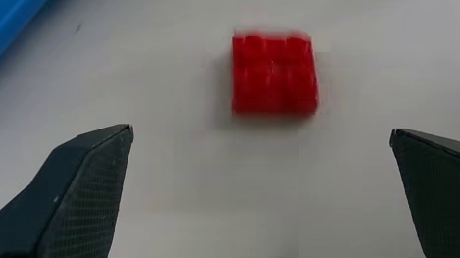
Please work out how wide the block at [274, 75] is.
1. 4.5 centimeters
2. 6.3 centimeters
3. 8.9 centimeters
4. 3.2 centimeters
4
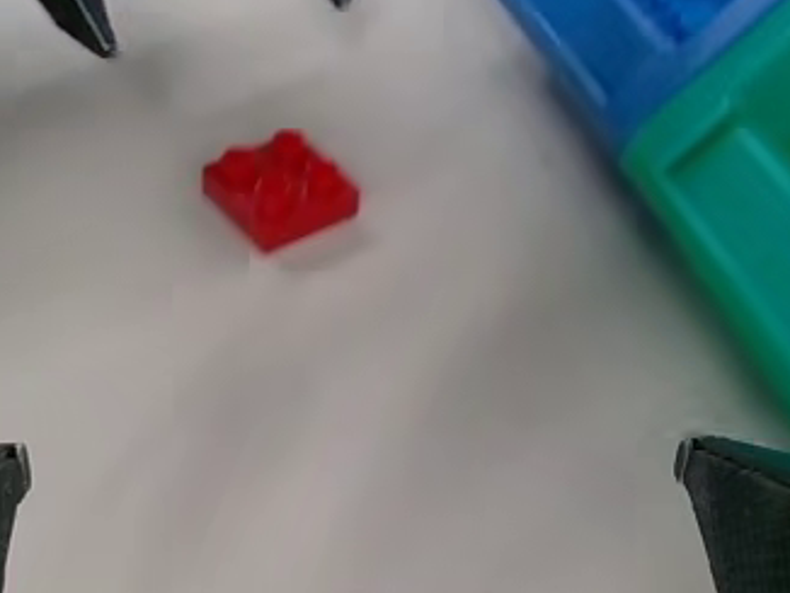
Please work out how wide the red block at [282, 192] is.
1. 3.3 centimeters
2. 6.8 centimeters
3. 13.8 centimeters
1
